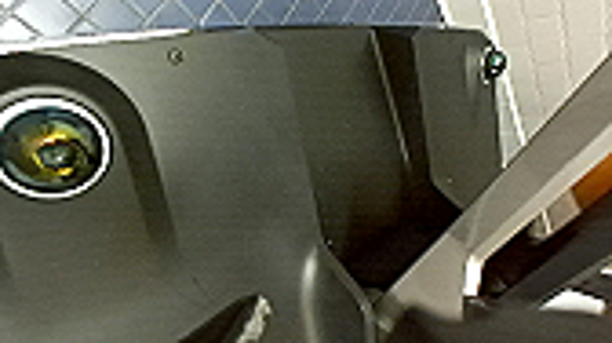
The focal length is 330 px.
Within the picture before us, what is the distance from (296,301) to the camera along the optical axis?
286 mm

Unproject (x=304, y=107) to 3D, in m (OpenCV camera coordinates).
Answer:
(0.002, -0.074, 0.334)

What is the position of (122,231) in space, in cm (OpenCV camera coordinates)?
(-10.9, 3.1, 19.7)

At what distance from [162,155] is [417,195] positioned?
333mm

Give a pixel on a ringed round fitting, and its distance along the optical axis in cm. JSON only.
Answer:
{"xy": [56, 151], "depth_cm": 16.3}

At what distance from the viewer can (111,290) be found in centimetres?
19.5

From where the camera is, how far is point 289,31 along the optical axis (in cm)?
33.6

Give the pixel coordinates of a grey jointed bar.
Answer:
(519, 202)

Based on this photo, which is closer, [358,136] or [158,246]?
[158,246]

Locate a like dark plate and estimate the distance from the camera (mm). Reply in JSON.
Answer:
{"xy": [227, 184], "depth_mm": 241}

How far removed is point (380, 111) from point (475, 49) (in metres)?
0.201

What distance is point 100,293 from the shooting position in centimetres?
19.2

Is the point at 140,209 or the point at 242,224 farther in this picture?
the point at 242,224

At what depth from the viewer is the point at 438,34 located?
0.421m

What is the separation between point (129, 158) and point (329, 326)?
0.215 meters

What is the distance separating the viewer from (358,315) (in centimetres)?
27.9

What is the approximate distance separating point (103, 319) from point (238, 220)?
103 millimetres

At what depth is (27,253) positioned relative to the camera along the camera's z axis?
169 mm

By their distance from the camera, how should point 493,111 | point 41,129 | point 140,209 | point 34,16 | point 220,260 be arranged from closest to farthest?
point 41,129
point 140,209
point 220,260
point 34,16
point 493,111

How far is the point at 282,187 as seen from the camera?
273 millimetres
